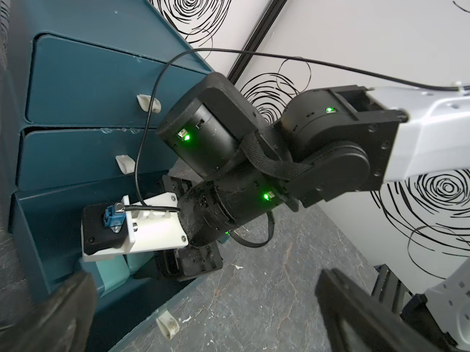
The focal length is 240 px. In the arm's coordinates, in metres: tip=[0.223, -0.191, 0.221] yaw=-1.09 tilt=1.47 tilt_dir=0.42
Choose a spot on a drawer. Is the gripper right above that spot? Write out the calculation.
Drawer: pixel (87, 82)
Where the gripper would land: below the image
Offset right in the image ~ -0.094 m
Offset up in the image ~ 0.133 m
Image right, in the arm's axes = (cos(yaw), sin(yaw)) = (cos(-1.09), sin(-1.09)) = (0.462, -0.887)
Image up, in the arm's axes = (-sin(yaw), cos(yaw)) = (0.887, 0.462)
Move = offset right * image right + offset up * image up = -0.094 * (0.462, -0.887) + 0.133 * (0.887, 0.462) = (0.075, 0.145) m
Target = tip + move = (0.223, -0.191) + (0.075, 0.145) = (0.298, -0.046) m
Length of the move = sqrt(0.075**2 + 0.145**2) = 0.163 m
Lined up (within 0.02 m)? 0.163 >= 0.02, so no
